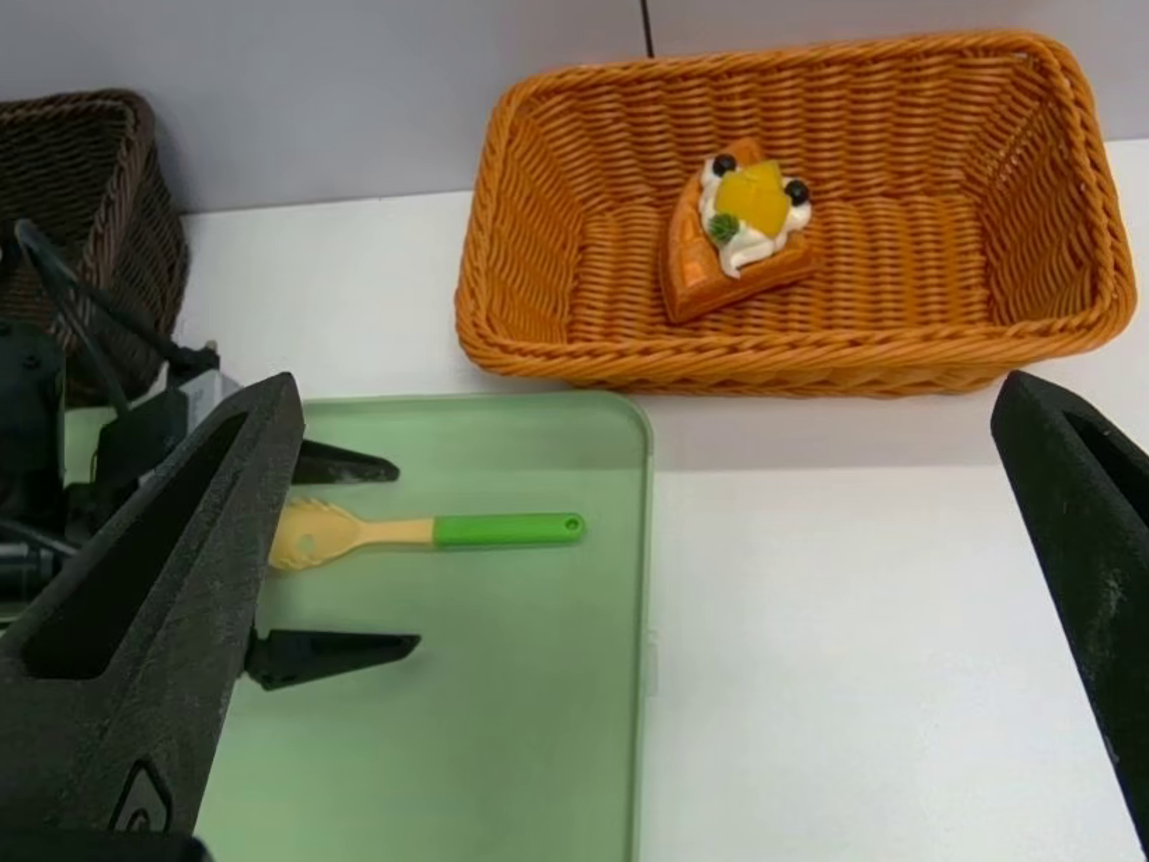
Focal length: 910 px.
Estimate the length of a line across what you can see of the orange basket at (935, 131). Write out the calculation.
Actual size: about 29.5 cm
Edges: (464, 256), (1115, 198)
Size in the image = sqrt((1115 - 464)^2 + (256 - 198)^2) = 654 px
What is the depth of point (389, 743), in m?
0.426
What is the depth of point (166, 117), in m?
0.560
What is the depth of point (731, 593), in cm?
43.0
